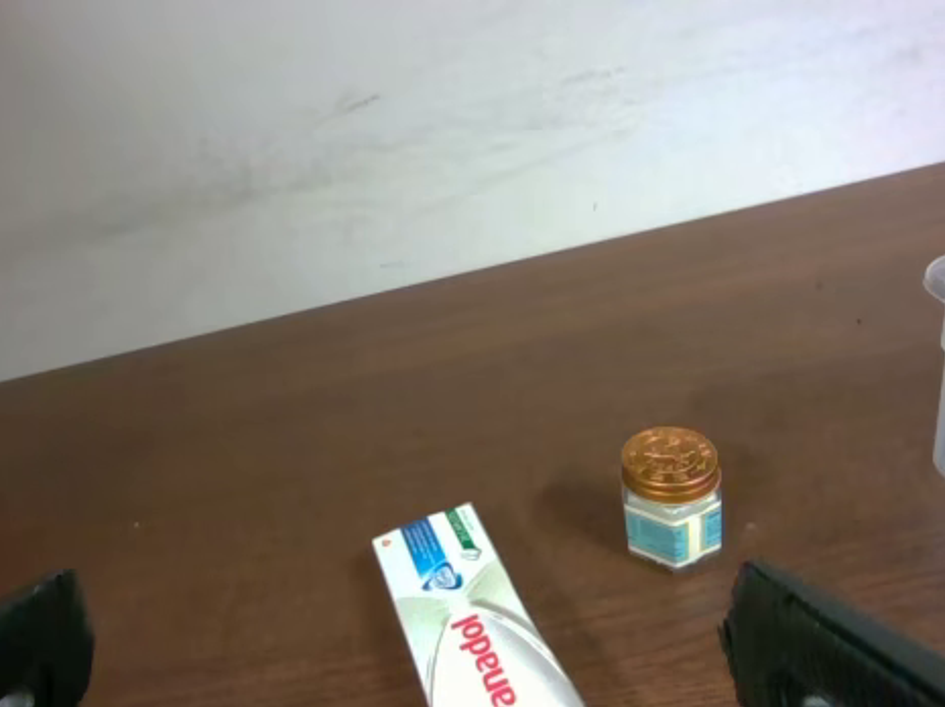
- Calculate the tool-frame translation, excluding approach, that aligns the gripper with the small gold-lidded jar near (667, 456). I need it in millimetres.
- To line the gripper up with the small gold-lidded jar near (667, 456) in its own frame, it should move 107 mm to the right and 83 mm down.
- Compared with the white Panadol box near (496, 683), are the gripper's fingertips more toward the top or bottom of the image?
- The gripper's fingertips are closer to the top edge than the white Panadol box near (496, 683).
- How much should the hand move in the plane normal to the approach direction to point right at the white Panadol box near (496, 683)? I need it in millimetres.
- Aligning the claw with the white Panadol box near (496, 683) in the tool frame takes 30 mm to the right and 131 mm down.
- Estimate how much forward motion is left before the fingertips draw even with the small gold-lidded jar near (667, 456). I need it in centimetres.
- Projected onto the approach axis, the distance from the fingertips to the small gold-lidded jar near (667, 456) comes to 16.2 cm.
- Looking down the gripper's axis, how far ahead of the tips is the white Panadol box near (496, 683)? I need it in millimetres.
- Measured along the approach axis, the fingertips are short of the white Panadol box near (496, 683) by 90 mm.
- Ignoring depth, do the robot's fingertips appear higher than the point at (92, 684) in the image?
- Yes.
